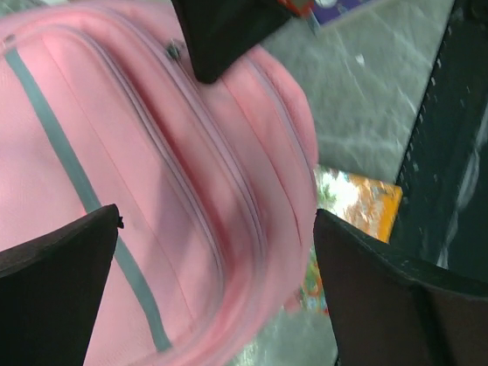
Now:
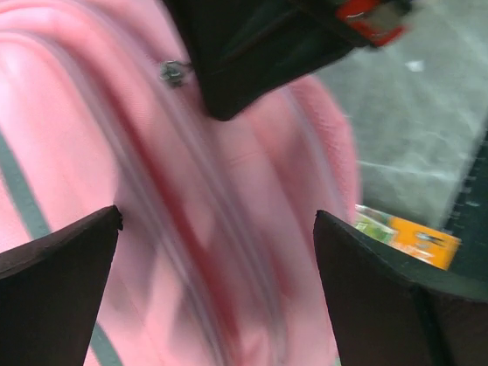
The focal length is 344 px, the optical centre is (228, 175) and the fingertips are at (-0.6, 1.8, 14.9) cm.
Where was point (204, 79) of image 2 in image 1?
[194, 53]
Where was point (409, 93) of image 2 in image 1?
[359, 80]
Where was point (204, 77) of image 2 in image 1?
[194, 51]
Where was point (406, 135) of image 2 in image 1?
[359, 114]
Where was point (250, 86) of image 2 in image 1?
[226, 56]
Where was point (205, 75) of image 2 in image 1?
[195, 49]
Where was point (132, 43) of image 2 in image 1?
[141, 32]
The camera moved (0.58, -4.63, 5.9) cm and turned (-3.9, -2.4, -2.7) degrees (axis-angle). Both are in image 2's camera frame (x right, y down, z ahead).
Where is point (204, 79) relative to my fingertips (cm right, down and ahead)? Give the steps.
Same point in image 1: (194, 53)
Lens distortion: small
With the camera's turn undone = (194, 53) rotated by (3.9, 2.4, 2.7) degrees = (214, 25)
Parallax in y = 25 - 79 = -54 px
Pixels from centre = 25 - 175 = -150 px
Depth = (focal length × move down - pixels from centre × move ahead) / parallax = (344 × (-4.63) - (-150) × 5.9) / (-54) = (-1592.72 - (-885)) / (-54) = -707.72 / (-54) = 13.1 cm
Right of the camera = (x - centre x) × depth / focal length = (204 - 228) × 13.1 / 344 = -0.9 cm
Down from the camera = (y - centre y) × depth / focal length = (79 - 175) × 13.1 / 344 = -3.7 cm
Offset = (right, down, depth) - fingertips = (-0.9, -3.7, 13.1) - (-0.6, 1.8, 14.9) = (-0.3, -5.5, -1.8) cm
Would closing now pinch that exact spot? no
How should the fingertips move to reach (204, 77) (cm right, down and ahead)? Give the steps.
Same point in image 1: (194, 51)
Lens distortion: small
With the camera's turn undone = (194, 51) rotated by (3.9, 2.4, 2.7) degrees = (214, 23)
Parallax in y = 23 - 77 = -54 px
Pixels from centre = 23 - 175 = -152 px
Depth = (focal length × move down - pixels from centre × move ahead) / parallax = (344 × (-4.63) - (-152) × 5.9) / (-54) = (-1592.72 - (-896.8)) / (-54) = -695.92 / (-54) = 12.9 cm
Right of the camera = (x - centre x) × depth / focal length = (204 - 228) × 12.9 / 344 = -0.9 cm
Down from the camera = (y - centre y) × depth / focal length = (77 - 175) × 12.9 / 344 = -3.7 cm
Offset = (right, down, depth) - fingertips = (-0.9, -3.7, 12.9) - (-0.6, 1.8, 14.9) = (-0.3, -5.5, -2.0) cm
Would closing now pinch that exact spot? no
